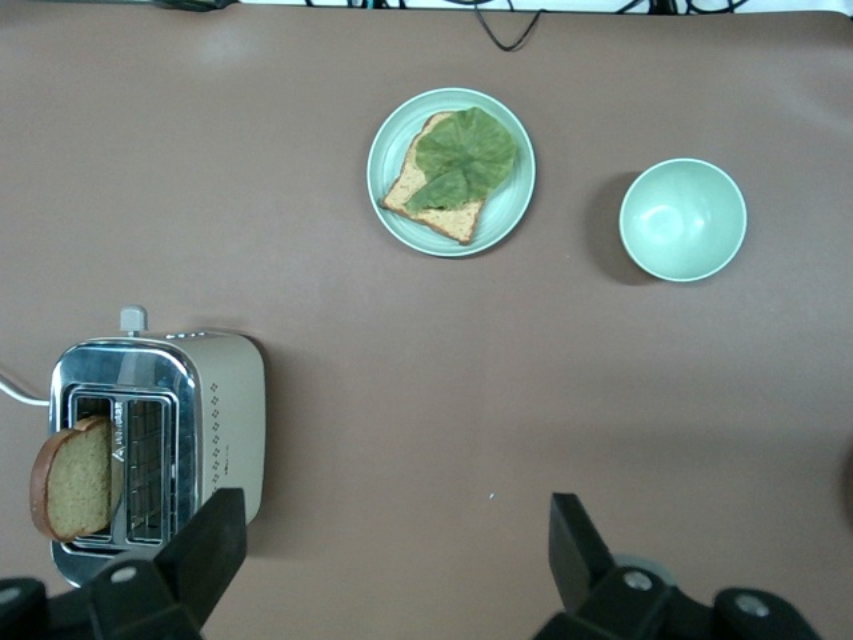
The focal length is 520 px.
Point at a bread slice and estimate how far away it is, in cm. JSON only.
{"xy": [69, 479], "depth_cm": 46.9}
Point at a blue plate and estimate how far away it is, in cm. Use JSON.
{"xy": [504, 207], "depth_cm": 62.4}
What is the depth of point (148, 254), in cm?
66.7
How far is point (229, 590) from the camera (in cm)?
66.9
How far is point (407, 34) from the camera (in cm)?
63.8
